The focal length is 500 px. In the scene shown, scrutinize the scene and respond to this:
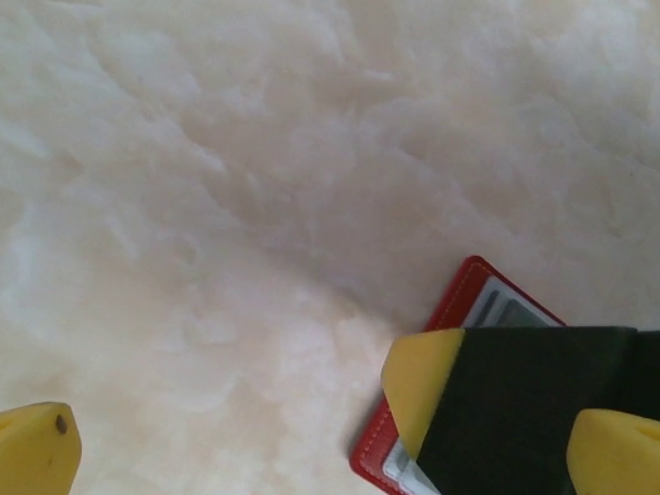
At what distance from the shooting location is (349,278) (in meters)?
0.209

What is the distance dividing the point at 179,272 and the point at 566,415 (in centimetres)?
14.2

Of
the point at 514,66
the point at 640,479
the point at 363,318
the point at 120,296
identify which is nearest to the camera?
the point at 640,479

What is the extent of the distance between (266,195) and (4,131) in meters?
0.102

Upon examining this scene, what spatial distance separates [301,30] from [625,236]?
18.6 centimetres

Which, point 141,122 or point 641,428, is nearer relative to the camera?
point 641,428

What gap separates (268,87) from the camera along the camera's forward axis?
213 mm

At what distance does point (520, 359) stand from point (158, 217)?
0.142 metres

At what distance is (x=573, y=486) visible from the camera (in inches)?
3.99

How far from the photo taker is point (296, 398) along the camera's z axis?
196 millimetres

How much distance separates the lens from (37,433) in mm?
80

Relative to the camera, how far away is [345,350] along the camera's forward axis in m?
0.204

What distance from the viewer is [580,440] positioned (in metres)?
0.092

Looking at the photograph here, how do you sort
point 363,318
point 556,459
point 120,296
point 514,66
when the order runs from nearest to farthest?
1. point 556,459
2. point 120,296
3. point 363,318
4. point 514,66

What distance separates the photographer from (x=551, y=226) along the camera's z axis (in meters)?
0.238

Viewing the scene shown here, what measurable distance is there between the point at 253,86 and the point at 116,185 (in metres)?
0.071

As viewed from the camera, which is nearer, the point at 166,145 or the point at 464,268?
the point at 166,145

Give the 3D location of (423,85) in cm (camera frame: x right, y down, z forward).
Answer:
(4.4, -7.6, 23.2)

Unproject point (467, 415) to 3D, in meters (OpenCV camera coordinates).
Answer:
(0.033, 0.040, 0.118)

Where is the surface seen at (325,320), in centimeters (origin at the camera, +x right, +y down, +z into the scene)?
(-0.2, 3.0, 20.4)

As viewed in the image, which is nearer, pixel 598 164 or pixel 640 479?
pixel 640 479

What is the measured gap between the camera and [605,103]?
0.843ft

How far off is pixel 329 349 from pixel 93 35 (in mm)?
159
